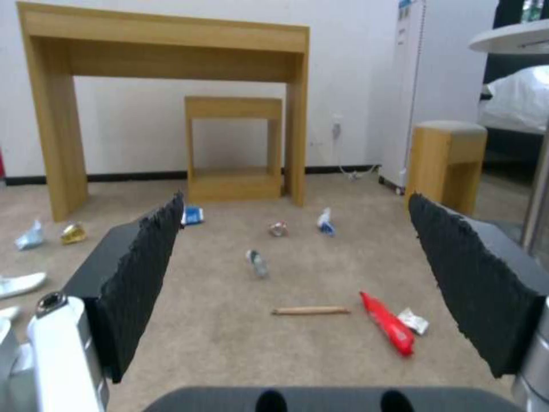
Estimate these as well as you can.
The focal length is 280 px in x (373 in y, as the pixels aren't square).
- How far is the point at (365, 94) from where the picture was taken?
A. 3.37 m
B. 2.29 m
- B
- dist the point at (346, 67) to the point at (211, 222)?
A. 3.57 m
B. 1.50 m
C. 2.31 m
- B
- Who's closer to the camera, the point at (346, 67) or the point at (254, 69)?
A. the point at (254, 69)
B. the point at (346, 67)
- A
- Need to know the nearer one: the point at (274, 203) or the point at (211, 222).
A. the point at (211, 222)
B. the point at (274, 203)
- A
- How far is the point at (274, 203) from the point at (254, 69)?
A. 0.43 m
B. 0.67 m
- B
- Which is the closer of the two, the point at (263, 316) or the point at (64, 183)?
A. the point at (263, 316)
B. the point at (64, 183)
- A
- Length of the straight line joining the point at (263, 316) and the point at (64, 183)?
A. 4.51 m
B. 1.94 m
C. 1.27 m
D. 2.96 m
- C
